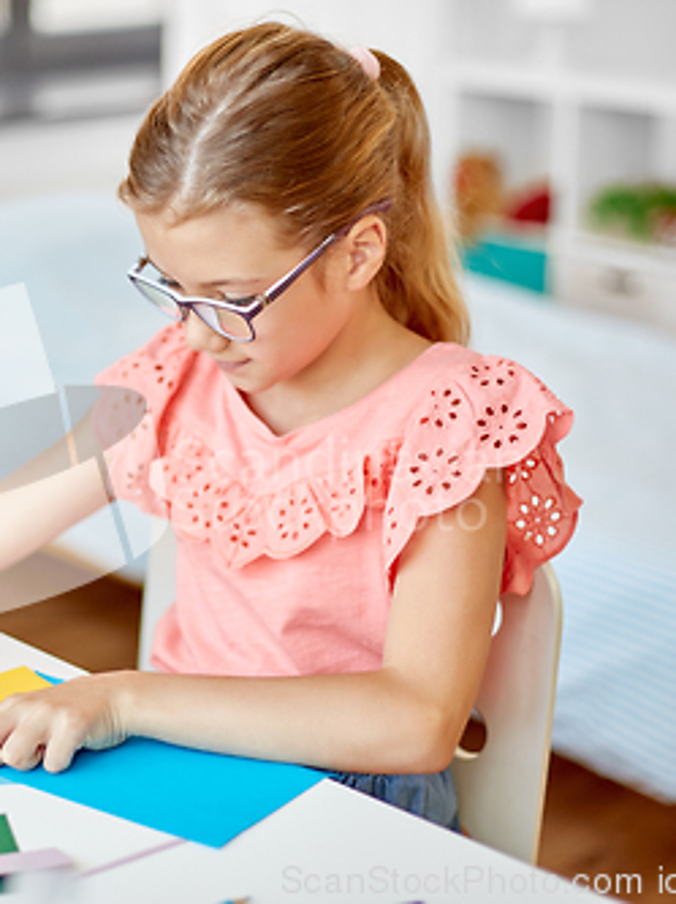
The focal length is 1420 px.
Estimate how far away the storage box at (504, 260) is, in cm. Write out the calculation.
Edge pixels: (463, 249), (547, 270)
True size ≈ 17.6 cm
Size in the image = √((547 - 463)² + (270 - 249)²) = 87 px
Depth = focal length × true size / size in the image = 1420 × 17.6 / 87 = 287.3 cm
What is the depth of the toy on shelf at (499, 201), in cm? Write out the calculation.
Edge pixels: (454, 196), (551, 196)
True size ≈ 20.4 cm
Size in the image = 551 - 454 = 97 px
Depth = focal length × true size / size in the image = 1420 × 20.4 / 97 = 298.6 cm
